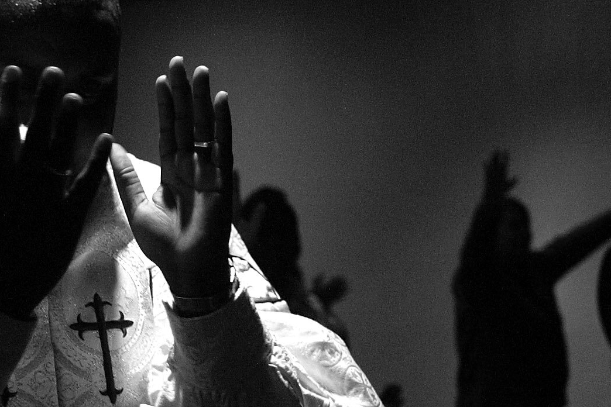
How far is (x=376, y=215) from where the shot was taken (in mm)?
2740

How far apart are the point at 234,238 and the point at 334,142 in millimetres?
1354

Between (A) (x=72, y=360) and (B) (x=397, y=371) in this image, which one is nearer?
(A) (x=72, y=360)

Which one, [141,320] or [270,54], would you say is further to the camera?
[270,54]

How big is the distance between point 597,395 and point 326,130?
1078mm

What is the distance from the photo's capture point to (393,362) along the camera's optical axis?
2912 mm

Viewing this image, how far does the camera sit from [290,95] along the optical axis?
88.1 inches

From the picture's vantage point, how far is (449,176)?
9.54 ft

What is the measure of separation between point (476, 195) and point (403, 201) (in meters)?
0.33

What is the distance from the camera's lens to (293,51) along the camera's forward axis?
2.29 metres

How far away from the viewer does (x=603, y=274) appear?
2848 millimetres

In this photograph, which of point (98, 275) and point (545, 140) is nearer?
point (98, 275)

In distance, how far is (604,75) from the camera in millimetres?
3271

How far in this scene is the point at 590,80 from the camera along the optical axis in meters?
3.27

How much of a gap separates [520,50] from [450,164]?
42 centimetres

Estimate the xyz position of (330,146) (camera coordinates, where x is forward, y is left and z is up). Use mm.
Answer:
(2474, -56, 127)

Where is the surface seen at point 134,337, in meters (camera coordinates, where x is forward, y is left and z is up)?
(1.00, 0.16, -0.12)

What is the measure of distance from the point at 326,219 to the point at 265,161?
0.36m

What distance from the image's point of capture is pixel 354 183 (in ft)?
8.55

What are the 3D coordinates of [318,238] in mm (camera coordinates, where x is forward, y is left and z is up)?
(2481, -28, -78)

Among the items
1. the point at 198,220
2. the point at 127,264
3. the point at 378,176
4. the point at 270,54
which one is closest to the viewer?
the point at 198,220

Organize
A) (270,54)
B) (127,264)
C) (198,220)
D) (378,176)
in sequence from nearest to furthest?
(198,220) < (127,264) < (270,54) < (378,176)

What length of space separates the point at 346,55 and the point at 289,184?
359mm
